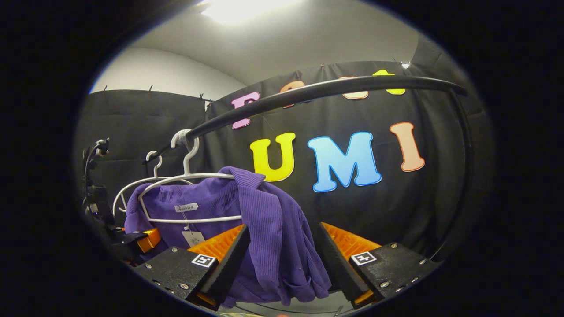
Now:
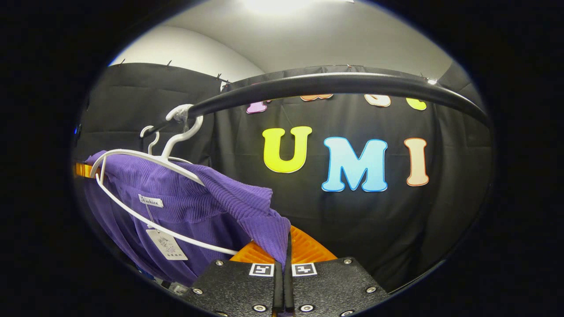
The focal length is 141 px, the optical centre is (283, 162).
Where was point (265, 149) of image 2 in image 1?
[255, 161]
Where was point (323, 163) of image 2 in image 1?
[311, 165]
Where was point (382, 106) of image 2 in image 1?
[360, 98]
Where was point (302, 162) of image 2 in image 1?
[291, 168]
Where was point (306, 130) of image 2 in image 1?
[290, 136]
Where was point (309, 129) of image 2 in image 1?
[292, 135]
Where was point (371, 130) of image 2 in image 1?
[353, 123]
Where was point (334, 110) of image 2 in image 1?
[313, 111]
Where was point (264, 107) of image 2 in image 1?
[248, 121]
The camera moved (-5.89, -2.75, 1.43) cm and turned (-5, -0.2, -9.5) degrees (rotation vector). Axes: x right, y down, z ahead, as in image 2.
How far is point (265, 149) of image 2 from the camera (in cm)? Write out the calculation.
Same point in image 1: (255, 161)
Lens distortion: small
Without the rotation = (255, 161) rotated by (5, 0.2, 9.5) degrees = (257, 144)
Parallax in x = 257 - 265 = -8 px, too small to triangulate
Depth ≈ 88.0 cm
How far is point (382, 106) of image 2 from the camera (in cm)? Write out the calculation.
Same point in image 1: (360, 98)
Lens distortion: too large to triangulate
Depth ≈ 63.0 cm
